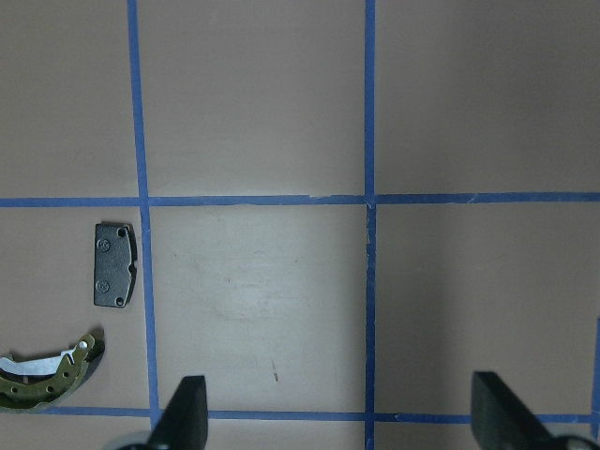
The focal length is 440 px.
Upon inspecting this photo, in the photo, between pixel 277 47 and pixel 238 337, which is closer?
pixel 277 47

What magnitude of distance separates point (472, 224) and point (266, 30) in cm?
28.2

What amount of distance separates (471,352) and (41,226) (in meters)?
0.477

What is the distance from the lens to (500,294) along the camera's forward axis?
457 millimetres

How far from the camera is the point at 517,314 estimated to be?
0.459 meters

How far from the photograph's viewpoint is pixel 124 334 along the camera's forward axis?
480 millimetres

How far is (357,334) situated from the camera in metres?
0.470

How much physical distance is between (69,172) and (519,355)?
0.512 m

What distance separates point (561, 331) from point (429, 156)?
9.12 inches

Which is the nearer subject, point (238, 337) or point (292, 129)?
point (292, 129)

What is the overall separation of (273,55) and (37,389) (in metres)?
0.428

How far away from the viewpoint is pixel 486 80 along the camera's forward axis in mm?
425

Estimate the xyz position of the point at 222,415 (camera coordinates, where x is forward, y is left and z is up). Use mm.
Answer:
(488, 95, -213)

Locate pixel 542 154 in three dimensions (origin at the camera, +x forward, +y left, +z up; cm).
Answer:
(43.4, -23.2, 7.0)

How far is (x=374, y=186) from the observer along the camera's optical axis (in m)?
0.447

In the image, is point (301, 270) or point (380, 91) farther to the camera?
point (301, 270)

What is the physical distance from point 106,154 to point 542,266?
0.464m

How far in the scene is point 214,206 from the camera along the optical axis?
1.501ft

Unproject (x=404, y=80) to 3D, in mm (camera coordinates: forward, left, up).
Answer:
(429, -95, 141)

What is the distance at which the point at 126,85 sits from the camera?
442 millimetres

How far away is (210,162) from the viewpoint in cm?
45.1
